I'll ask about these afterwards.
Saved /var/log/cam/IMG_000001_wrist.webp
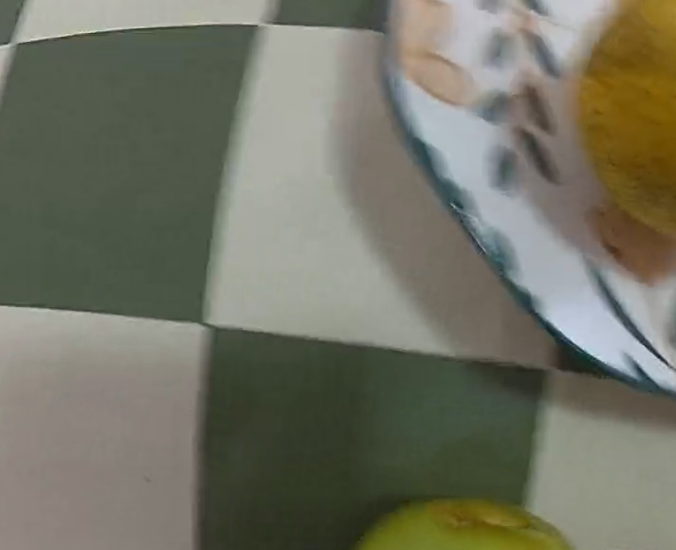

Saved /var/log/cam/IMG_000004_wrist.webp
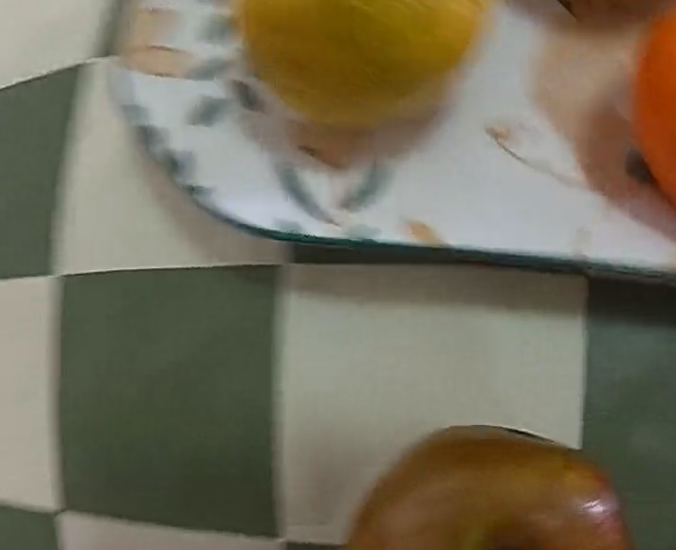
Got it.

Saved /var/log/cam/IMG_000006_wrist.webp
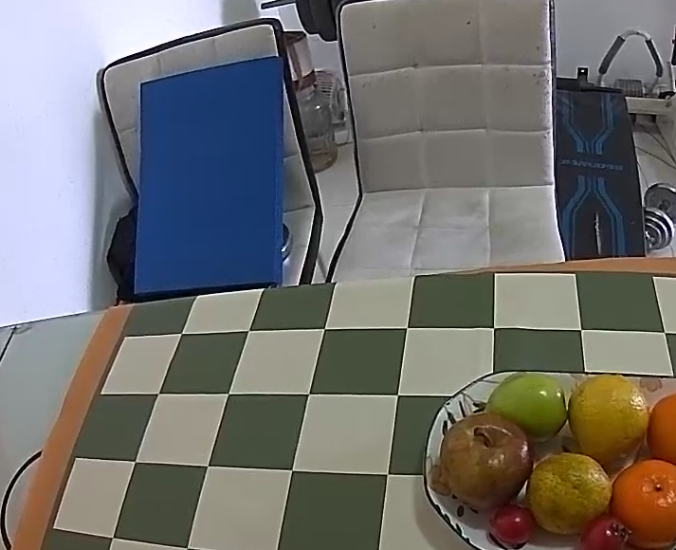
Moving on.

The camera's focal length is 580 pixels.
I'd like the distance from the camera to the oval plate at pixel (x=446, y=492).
It's 38.6cm away.

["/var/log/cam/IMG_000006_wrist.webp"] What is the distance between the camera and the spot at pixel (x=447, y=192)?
118.8cm or so.

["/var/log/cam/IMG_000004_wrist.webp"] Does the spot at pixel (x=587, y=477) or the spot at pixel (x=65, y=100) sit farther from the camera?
The spot at pixel (x=65, y=100) is further away.

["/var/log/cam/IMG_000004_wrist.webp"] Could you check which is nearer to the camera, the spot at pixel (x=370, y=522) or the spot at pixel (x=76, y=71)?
The spot at pixel (x=370, y=522), by the look of it.

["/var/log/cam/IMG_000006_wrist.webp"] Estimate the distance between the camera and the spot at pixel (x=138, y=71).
It's roughly 111.6cm from the lens.

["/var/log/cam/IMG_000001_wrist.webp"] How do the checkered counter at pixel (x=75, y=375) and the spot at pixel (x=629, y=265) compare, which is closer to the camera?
That's the spot at pixel (x=629, y=265).

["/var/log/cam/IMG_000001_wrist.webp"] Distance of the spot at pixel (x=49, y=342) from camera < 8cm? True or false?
False.

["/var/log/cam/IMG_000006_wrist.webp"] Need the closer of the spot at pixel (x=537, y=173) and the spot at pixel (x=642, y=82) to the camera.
The spot at pixel (x=537, y=173), it seems.

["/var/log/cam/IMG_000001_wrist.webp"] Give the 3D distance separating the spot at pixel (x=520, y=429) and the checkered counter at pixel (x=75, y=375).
Estimated: 11.1cm.

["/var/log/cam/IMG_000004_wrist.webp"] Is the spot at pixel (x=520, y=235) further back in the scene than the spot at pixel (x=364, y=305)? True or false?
False.

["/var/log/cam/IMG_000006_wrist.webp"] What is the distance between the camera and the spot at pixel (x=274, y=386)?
Estimated at 52.3cm.

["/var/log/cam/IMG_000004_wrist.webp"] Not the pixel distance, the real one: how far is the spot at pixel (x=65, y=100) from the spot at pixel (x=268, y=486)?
14.8cm

